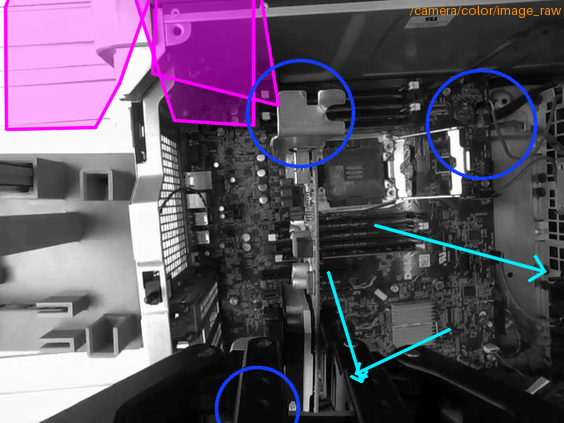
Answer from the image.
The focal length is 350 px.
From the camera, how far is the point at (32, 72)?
36 centimetres
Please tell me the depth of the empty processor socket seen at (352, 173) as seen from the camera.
35 centimetres
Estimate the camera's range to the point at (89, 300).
36 centimetres
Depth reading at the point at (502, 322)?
36 centimetres
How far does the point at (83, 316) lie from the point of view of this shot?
36 centimetres
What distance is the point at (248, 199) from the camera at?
35 centimetres
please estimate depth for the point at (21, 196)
32 centimetres
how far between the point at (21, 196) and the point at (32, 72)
14 centimetres
